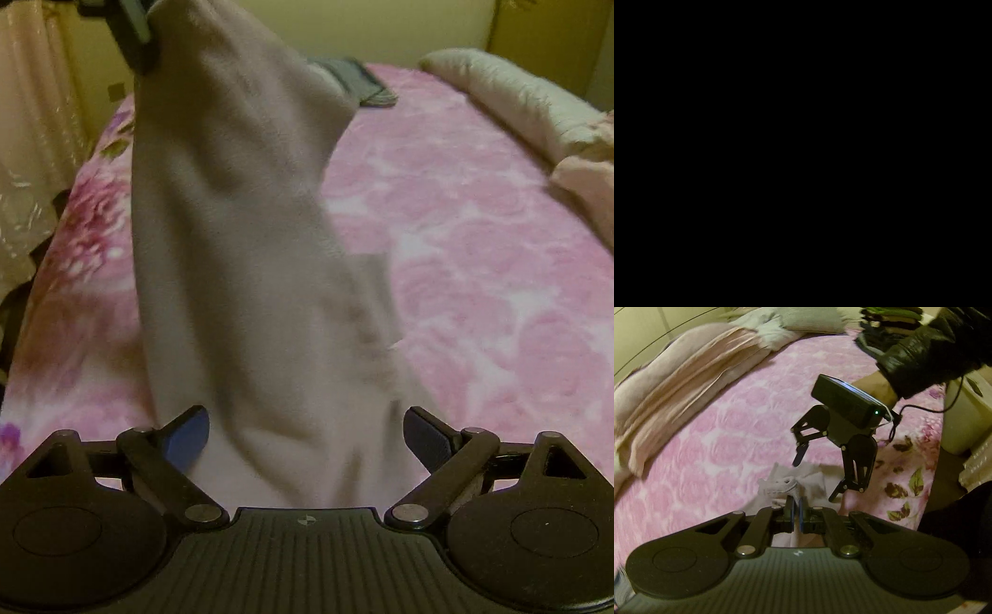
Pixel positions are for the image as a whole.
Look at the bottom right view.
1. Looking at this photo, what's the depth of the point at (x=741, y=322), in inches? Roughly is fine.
33 in, roughly.
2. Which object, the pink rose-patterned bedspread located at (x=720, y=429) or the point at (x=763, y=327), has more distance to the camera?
The point at (x=763, y=327).
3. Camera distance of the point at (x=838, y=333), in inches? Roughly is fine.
The camera is 35 in from the point at (x=838, y=333).
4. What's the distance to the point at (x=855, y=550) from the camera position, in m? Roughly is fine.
0.06 m from the camera.
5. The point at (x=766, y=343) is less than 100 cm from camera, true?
yes
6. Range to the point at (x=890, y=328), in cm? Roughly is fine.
The camera is 57 cm from the point at (x=890, y=328).
